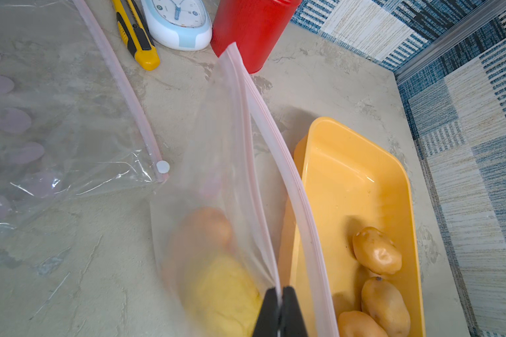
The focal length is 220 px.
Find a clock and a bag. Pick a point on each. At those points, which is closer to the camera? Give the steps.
Clock: pixel (176, 16), depth ≈ 33.6 cm
Bag: pixel (64, 140), depth ≈ 24.7 cm
Depths: 24.7 < 33.6
Closer: bag
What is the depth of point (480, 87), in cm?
58.2
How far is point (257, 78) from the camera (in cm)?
42.1
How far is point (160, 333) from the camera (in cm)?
24.0
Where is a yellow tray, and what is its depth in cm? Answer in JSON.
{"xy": [353, 177], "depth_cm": 46.3}
